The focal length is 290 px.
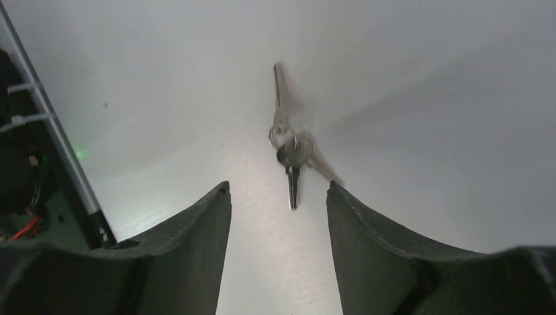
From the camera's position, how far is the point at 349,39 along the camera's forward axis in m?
0.164

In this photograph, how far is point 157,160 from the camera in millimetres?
214

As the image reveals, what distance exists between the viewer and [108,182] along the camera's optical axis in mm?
231

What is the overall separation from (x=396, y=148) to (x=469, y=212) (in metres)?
0.054

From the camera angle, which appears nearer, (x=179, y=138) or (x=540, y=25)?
(x=540, y=25)

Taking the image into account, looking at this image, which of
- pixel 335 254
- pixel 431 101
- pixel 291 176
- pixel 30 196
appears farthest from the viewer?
pixel 30 196

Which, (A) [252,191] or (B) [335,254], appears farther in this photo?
(A) [252,191]

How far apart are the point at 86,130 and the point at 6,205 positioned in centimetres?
7.8

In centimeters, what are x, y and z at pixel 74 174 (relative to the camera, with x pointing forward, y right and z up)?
(23.9, -16.8, -1.4)

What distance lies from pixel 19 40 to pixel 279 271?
0.908ft

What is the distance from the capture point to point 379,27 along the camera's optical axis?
0.522 feet

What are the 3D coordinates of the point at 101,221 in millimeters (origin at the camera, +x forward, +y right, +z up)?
(238, -145, -52)

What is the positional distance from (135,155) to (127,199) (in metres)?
0.037

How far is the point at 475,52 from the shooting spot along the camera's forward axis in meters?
0.148

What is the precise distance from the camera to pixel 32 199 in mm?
232

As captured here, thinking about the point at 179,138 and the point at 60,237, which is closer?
the point at 179,138

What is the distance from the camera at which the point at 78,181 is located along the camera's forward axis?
0.784 feet

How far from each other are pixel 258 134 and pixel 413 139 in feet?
0.306

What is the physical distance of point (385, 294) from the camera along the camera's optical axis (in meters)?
0.068

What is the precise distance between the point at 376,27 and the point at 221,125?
0.368 ft

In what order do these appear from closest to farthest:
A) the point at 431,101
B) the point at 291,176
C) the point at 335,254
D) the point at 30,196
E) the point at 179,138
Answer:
the point at 335,254 → the point at 431,101 → the point at 291,176 → the point at 179,138 → the point at 30,196

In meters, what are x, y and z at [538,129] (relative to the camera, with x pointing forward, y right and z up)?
(0.145, 0.134, 0.014)

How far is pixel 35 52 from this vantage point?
0.233m
